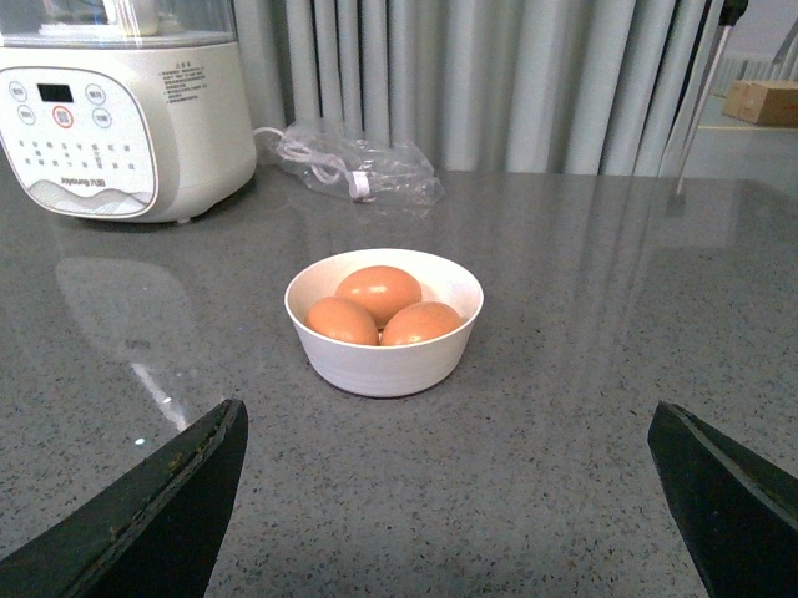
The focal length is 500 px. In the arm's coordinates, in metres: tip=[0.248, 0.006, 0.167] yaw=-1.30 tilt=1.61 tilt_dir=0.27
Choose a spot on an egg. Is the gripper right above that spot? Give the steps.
Egg: pixel (425, 320)
Going straight down, the gripper lands: below the image
Error right in the image ≈ 0.004 m
Error up in the image ≈ 0.165 m
Image right, in the arm's axes = (cos(yaw), sin(yaw)) = (cos(-1.30), sin(-1.30)) = (0.267, -0.964)
Image up, in the arm's axes = (-sin(yaw), cos(yaw)) = (0.964, 0.267)
Move = error right × image right + error up × image up = 0.004 × (0.267, -0.964) + 0.165 × (0.964, 0.267) = (0.160, 0.040) m
Target = tip + move = (0.248, 0.006) + (0.160, 0.040) = (0.408, 0.046) m
Length of the move = √(0.160² + 0.040²) = 0.165 m
Lined up (within 0.02 m)? 0.165 ≥ 0.02, so no
